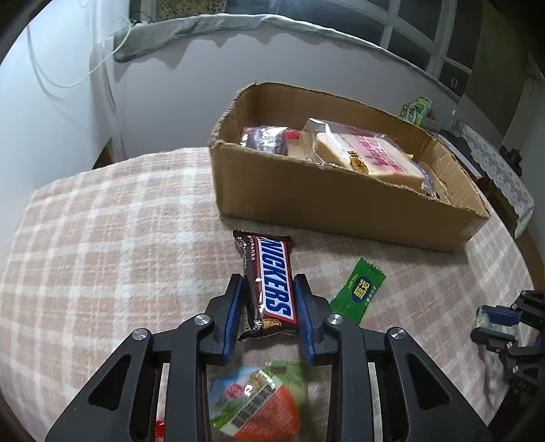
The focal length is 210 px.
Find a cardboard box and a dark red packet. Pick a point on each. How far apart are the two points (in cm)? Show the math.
Cardboard box: pixel (277, 189), depth: about 12.6 cm
Dark red packet: pixel (265, 254), depth: about 12.2 cm
Difference across the image: about 3.9 cm
Depth difference = 12.6 - 12.2 = 0.4 cm
Total distance = sqrt(difference across the image^2 + depth difference^2) = sqrt(3.9^2 + 0.4^2) = 3.9 cm
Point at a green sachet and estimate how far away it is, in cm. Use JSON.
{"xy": [351, 303], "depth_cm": 12.3}
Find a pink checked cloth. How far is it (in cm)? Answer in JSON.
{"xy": [122, 247], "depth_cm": 13.0}
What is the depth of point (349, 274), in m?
0.141
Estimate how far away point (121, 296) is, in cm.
10.9
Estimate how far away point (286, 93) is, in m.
0.218
